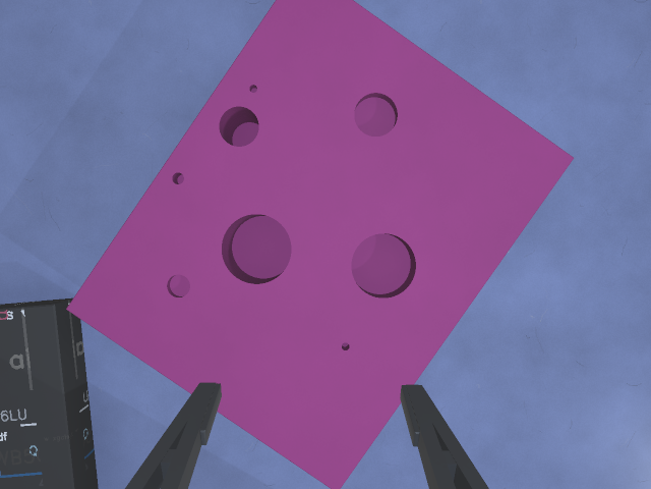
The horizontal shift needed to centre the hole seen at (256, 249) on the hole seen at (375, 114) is 0.093 m.
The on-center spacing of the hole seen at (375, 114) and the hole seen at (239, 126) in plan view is 0.071 m.
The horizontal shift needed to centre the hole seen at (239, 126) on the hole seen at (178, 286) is 0.088 m.
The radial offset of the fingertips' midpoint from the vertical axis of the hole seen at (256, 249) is 0.045 m.
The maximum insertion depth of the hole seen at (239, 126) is 0.031 m.
